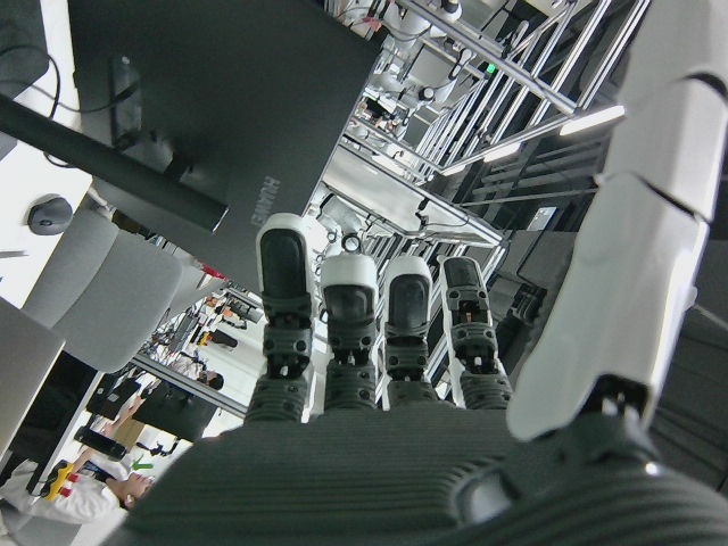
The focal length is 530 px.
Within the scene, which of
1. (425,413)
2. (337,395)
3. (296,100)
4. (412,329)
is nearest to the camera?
(425,413)

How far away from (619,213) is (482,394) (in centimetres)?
10.3

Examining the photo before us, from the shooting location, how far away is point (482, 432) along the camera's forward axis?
11.1cm

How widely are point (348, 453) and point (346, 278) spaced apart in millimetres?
113

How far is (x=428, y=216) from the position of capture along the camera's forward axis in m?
2.288

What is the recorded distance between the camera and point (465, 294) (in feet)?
0.671

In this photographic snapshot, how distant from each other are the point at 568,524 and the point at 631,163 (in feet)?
0.203

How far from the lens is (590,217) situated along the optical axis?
10.0cm

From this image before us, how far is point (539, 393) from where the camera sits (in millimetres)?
98

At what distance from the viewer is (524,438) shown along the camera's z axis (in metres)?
0.100

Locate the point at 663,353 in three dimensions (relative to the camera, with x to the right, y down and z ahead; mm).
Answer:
(51, 13, 90)

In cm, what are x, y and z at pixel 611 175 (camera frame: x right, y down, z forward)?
(4.6, -1.9, 9.8)

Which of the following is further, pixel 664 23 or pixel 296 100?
pixel 296 100

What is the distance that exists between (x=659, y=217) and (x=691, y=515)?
0.047 m

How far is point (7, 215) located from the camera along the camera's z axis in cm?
86.0

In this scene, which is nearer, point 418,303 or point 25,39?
point 418,303

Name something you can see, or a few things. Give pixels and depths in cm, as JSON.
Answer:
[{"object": "monitor", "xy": [215, 104], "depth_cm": 57.3}]

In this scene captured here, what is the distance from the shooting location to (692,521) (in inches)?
3.07
